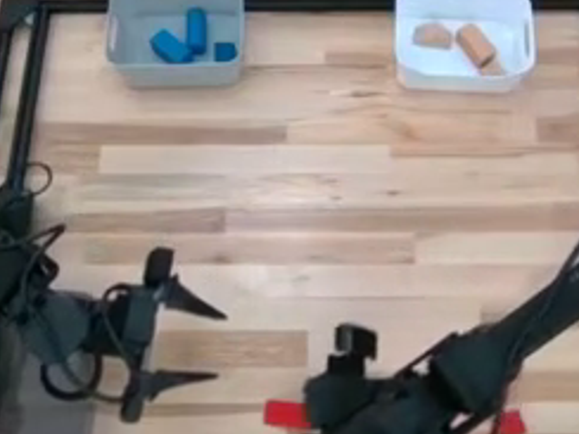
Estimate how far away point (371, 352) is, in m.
0.863
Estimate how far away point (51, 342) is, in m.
0.720
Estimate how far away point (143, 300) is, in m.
0.776
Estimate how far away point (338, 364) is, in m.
0.856
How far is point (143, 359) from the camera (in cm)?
81.0
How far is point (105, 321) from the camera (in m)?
0.806
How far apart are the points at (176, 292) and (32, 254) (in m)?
0.160
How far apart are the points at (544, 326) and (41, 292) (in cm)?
49.7
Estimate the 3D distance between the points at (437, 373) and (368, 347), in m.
0.152
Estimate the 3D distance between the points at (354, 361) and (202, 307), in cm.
18.3
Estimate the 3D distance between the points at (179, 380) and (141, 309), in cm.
10.5
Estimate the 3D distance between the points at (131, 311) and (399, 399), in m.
0.279
